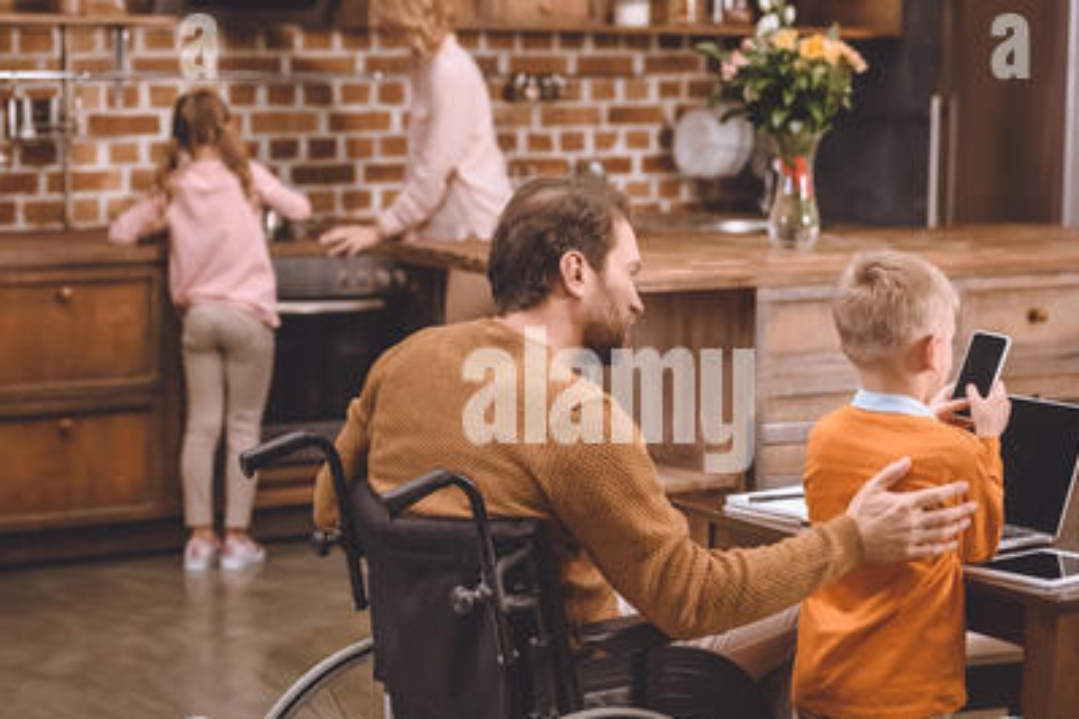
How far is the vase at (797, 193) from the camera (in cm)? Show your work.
Endpoints: (794, 138), (793, 248)
Physical size: about 27.7 cm
Size in pixels = sqrt((794 - 793)^2 + (248 - 138)^2) = 110 px
Focal length: about 3010 px
Distance = focal length * physical size / size in pixels = 3010 * 27.7 / 110 = 758.0 cm
